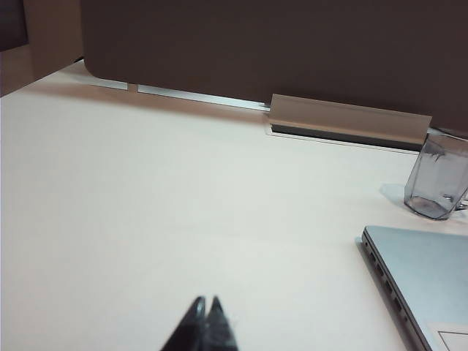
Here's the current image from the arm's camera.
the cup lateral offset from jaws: 26.9 cm to the right.
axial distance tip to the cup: 32.3 cm.
